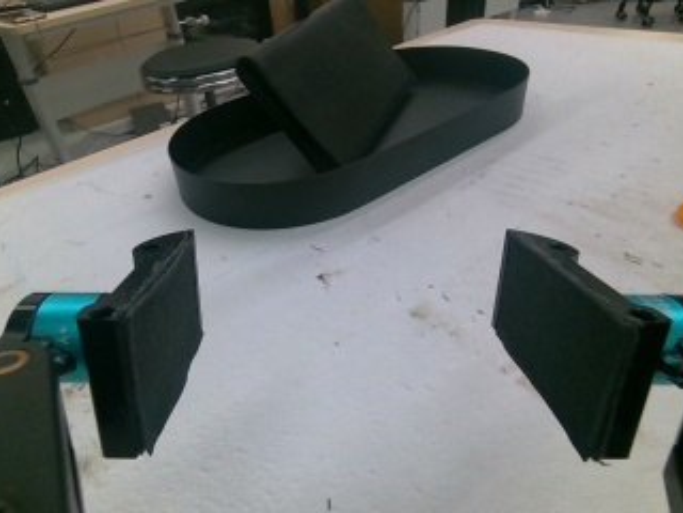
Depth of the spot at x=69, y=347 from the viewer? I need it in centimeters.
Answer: 7.1cm
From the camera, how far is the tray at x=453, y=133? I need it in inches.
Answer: 12.0in
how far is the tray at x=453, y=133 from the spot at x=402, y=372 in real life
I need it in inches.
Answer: 7.2in
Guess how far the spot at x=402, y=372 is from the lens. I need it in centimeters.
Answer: 17.9cm
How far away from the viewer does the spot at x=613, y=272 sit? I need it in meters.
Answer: 0.218m
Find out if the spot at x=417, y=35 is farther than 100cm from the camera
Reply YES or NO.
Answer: YES
